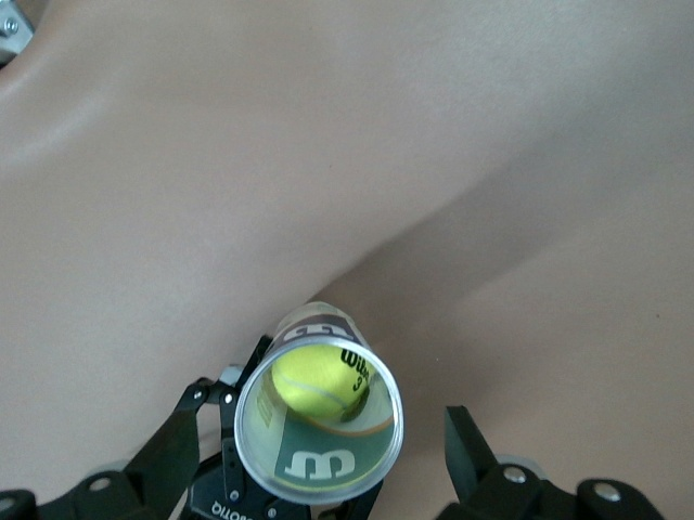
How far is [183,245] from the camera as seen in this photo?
38.6 cm

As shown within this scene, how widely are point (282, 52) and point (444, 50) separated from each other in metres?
0.130

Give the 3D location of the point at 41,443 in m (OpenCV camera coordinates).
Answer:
(-0.336, 0.199, 0.454)

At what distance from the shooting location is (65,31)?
346mm

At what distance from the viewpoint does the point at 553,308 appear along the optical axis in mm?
371

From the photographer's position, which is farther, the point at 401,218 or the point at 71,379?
the point at 71,379

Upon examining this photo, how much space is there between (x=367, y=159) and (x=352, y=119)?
3.5 centimetres

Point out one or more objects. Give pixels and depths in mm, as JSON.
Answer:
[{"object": "can", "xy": [309, 464], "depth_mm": 220}, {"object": "yellow tennis ball", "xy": [313, 385], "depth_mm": 236}]

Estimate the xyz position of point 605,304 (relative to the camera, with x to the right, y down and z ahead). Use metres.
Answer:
(0.225, 0.038, 0.365)

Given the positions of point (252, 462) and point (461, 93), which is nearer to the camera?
point (252, 462)

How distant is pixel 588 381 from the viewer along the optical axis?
384mm

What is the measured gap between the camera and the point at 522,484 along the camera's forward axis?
0.326 feet

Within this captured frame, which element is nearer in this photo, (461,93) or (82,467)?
(461,93)

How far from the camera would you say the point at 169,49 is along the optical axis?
0.348 m

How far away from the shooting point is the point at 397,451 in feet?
0.679

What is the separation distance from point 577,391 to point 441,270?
0.173 meters

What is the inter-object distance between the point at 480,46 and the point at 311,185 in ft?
0.575

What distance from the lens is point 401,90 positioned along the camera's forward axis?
1.117ft
